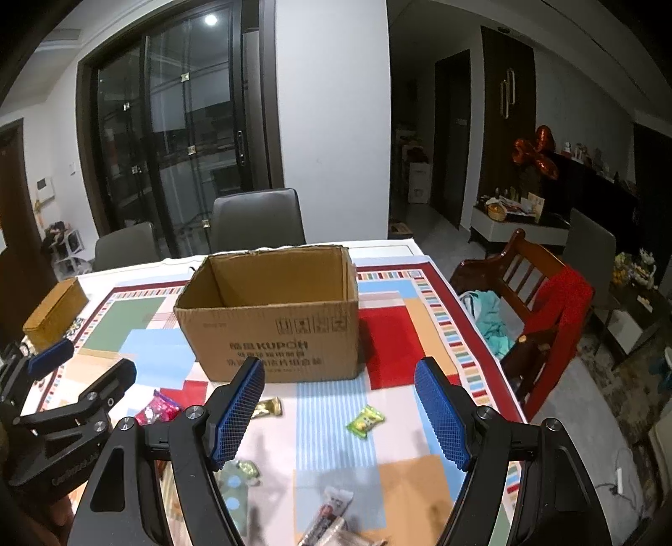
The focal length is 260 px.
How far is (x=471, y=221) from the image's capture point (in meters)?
2.31

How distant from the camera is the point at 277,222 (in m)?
0.97

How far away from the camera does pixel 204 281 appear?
14.79 inches

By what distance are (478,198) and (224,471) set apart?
2.71 metres

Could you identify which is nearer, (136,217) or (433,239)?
(136,217)

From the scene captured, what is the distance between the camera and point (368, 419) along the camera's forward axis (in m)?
0.31

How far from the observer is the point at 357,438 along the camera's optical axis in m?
0.29

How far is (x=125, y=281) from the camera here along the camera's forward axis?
652 mm

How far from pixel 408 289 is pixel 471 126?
2492 mm

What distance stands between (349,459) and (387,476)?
0.05m

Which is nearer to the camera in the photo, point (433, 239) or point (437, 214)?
point (433, 239)

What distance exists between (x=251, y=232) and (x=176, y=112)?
1103mm

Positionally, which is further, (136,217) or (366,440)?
(136,217)

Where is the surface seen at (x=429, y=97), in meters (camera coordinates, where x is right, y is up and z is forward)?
(1.210, 2.593, 2.634)

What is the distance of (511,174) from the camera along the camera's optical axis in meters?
1.99

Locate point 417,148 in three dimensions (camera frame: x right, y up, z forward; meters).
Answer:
(1.114, 2.009, 3.200)

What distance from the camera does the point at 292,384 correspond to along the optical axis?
36.6 centimetres

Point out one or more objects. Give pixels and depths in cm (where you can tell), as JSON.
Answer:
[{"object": "dark wrapped bar", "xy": [330, 515]}, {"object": "green candy", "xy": [364, 421], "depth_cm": 30.4}]
